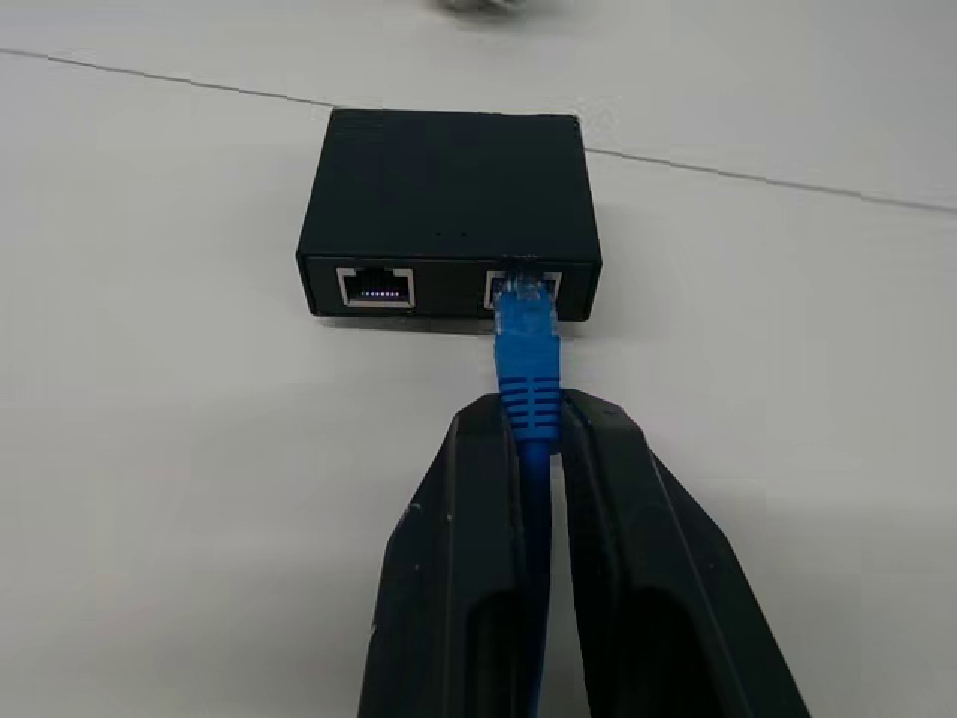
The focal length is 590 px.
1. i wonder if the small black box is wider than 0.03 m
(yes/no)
yes
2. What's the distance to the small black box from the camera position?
0.124 m
